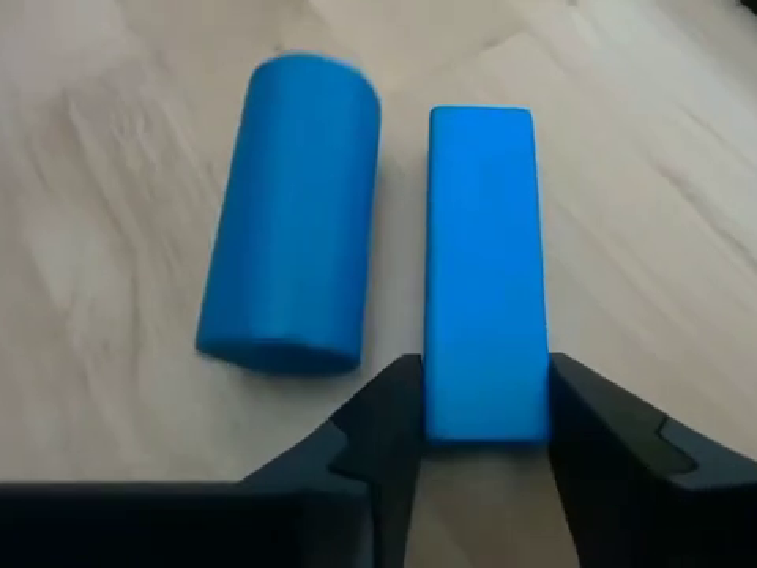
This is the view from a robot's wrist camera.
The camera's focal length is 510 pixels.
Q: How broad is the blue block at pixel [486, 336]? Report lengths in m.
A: 0.020 m wide.
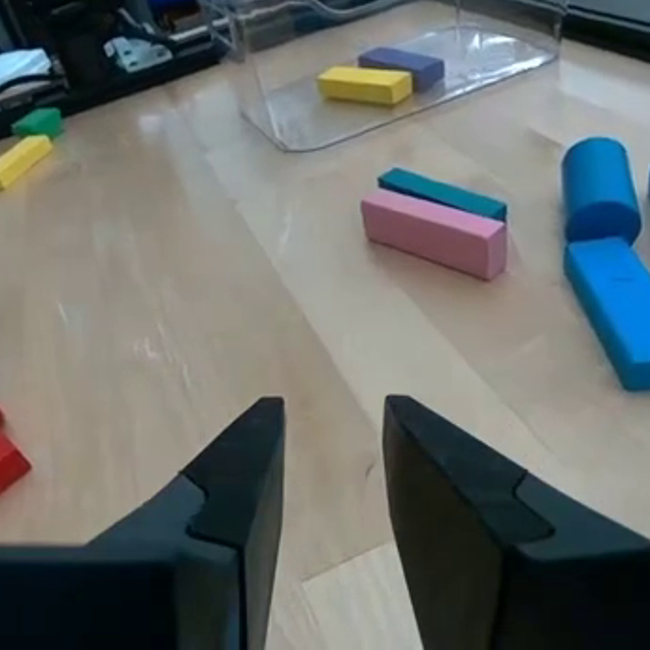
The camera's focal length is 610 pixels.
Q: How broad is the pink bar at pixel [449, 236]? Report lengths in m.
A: 0.026 m wide.
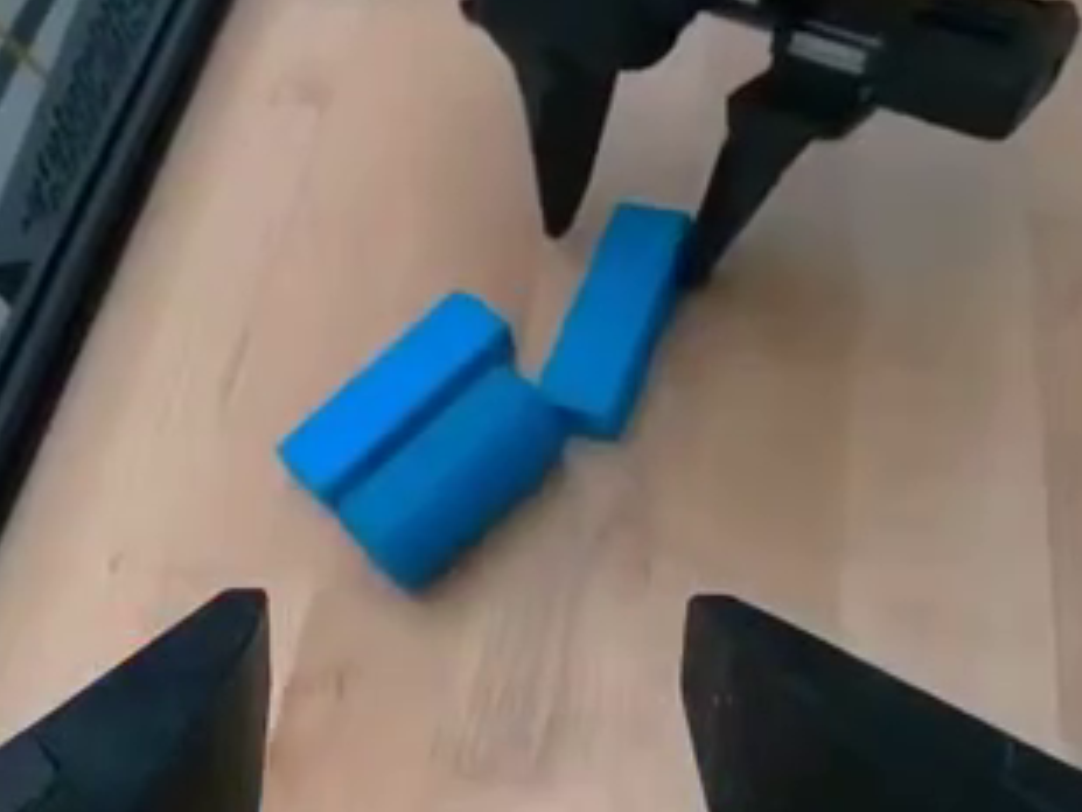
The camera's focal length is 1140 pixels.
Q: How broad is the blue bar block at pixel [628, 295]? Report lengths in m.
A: 0.026 m wide.
